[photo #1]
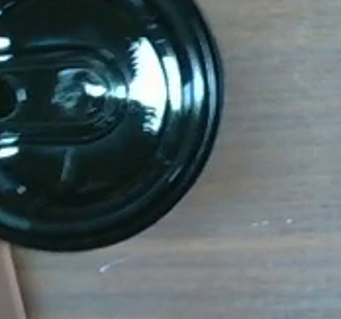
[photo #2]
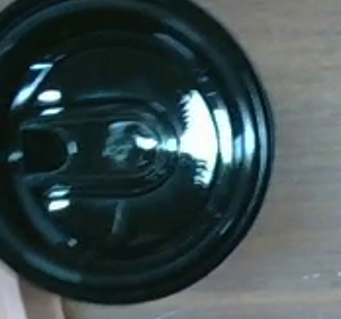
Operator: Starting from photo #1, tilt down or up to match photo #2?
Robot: Up.
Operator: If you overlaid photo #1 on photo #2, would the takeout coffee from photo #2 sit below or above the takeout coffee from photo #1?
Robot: Below.
